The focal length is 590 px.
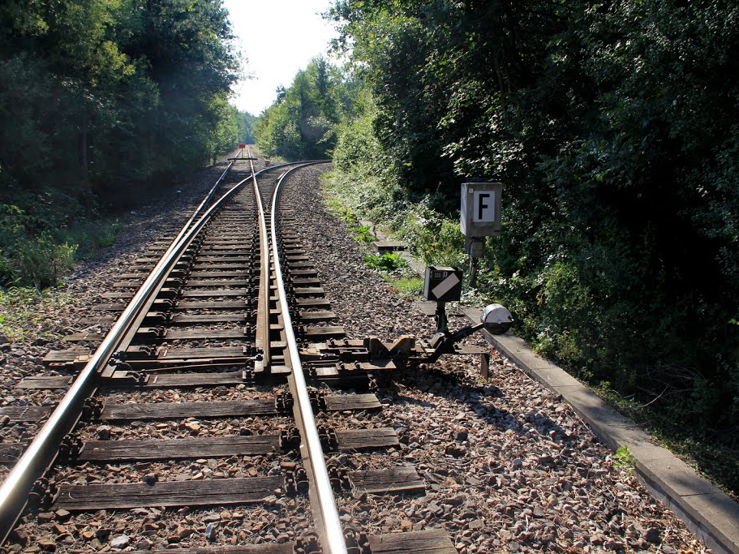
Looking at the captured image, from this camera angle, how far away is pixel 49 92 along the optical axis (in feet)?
47.1

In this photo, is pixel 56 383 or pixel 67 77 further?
pixel 67 77

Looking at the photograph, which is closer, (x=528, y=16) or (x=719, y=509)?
(x=719, y=509)

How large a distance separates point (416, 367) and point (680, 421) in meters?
2.21

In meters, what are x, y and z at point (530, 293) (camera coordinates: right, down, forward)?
(2.02, 0.20, 7.38)

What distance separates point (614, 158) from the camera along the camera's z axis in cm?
591

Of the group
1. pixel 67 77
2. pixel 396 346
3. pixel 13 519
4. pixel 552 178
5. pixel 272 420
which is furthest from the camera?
pixel 67 77

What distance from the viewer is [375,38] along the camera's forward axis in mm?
14934

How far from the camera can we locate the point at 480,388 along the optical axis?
4926mm

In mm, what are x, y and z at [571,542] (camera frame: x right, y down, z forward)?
(1041, 1367, 3035)

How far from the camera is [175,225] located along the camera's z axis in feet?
41.3

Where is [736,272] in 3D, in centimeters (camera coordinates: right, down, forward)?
(286, -4, 461)

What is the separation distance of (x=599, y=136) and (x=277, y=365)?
450 centimetres

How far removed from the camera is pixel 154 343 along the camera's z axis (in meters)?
5.48

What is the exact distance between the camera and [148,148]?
2137 cm

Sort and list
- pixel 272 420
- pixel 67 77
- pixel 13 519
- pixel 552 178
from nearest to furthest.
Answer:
pixel 13 519
pixel 272 420
pixel 552 178
pixel 67 77

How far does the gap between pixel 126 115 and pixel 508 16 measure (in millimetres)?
13956

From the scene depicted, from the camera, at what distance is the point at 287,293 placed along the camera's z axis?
283 inches

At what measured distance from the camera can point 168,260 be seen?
27.2 feet

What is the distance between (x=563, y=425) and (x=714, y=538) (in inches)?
52.3

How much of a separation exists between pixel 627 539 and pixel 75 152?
17080 millimetres

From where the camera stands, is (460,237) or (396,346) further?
(460,237)

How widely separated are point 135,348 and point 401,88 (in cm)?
1166
